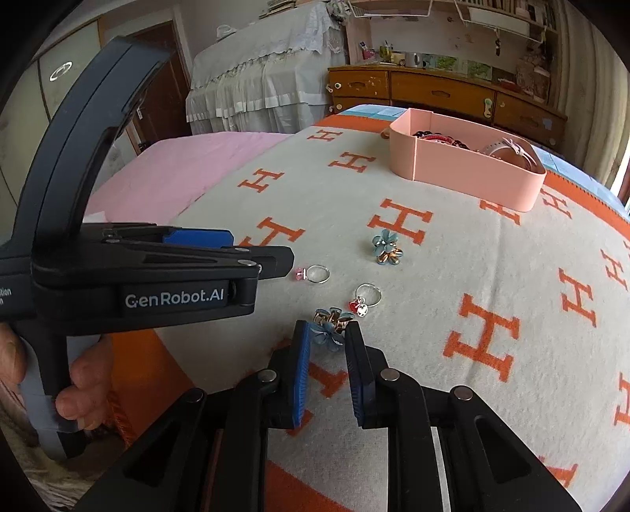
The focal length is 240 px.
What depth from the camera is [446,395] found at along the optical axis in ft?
0.214

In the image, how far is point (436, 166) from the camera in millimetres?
201

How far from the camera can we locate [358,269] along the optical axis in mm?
163

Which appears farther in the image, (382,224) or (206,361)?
(382,224)

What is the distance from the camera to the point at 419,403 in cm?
5.9

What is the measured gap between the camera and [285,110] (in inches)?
46.28

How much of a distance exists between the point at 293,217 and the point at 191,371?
0.150 meters

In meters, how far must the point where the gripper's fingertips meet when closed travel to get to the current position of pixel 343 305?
0.025

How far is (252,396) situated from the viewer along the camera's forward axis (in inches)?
2.45

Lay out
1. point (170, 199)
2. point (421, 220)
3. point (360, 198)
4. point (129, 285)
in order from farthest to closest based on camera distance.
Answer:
point (170, 199) > point (360, 198) > point (421, 220) > point (129, 285)

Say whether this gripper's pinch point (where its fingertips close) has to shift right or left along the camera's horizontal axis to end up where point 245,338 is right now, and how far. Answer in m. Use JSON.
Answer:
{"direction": "left", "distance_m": 0.051}

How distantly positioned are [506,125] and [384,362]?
115.7 centimetres

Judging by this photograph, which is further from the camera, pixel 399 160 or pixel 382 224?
pixel 399 160

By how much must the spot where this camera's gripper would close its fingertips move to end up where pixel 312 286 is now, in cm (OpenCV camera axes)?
(-1.0, -2.6, 2.9)

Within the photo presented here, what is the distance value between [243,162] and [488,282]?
26.77 inches

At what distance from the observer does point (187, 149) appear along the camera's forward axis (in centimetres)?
87.9

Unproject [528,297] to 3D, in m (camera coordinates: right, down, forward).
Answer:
(0.143, 0.019, 0.125)

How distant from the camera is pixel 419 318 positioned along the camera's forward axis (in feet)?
0.437

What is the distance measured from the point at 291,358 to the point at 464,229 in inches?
6.66

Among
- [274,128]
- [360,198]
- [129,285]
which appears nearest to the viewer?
[129,285]

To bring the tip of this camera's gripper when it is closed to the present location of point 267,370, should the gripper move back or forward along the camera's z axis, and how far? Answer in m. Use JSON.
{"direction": "back", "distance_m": 0.055}

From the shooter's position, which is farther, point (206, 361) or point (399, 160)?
point (399, 160)

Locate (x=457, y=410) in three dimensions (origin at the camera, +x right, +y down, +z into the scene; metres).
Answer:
(0.038, 0.040, 0.054)

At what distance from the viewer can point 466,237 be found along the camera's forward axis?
168 millimetres

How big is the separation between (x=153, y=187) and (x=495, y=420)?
0.988m

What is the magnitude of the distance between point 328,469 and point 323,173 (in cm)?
26.4

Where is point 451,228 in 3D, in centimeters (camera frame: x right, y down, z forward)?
(10.2, -3.5, 17.6)
